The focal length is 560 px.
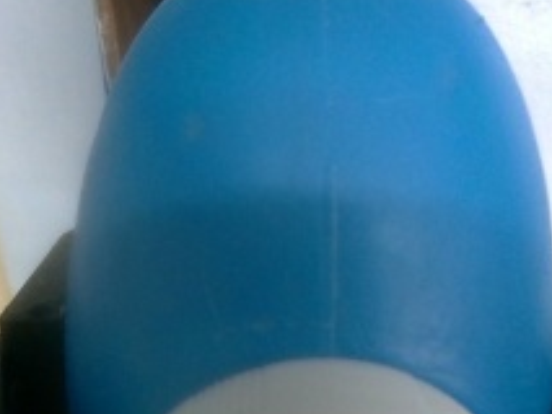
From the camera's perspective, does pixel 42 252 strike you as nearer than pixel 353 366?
No

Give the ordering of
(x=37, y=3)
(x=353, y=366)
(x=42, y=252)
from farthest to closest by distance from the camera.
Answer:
1. (x=42, y=252)
2. (x=37, y=3)
3. (x=353, y=366)

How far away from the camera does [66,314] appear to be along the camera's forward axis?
0.246ft

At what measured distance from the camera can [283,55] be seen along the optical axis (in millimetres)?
71

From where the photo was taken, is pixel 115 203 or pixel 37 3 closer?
pixel 115 203

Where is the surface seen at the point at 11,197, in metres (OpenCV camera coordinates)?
(-0.186, -0.007, 0.379)

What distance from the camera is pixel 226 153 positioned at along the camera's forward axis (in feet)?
0.221

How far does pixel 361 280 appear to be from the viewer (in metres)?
0.065

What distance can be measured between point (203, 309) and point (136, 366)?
0.037 ft

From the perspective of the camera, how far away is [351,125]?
69 millimetres

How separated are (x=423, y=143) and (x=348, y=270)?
0.060 ft

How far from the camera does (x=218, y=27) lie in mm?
74

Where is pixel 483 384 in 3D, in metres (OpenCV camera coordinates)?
(0.024, 0.021, 0.068)

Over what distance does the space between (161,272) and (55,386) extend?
27mm

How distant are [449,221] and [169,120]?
36 millimetres

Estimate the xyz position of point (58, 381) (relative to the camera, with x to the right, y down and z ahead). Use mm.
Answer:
(-31, 25, 76)

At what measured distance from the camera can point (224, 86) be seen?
0.070 m

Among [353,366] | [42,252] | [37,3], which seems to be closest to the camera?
[353,366]

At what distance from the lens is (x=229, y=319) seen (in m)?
0.064

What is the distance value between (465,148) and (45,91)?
0.345 meters

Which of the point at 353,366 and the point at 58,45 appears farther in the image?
the point at 58,45

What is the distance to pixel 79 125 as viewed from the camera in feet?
1.209

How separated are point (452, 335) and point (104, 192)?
4.7cm
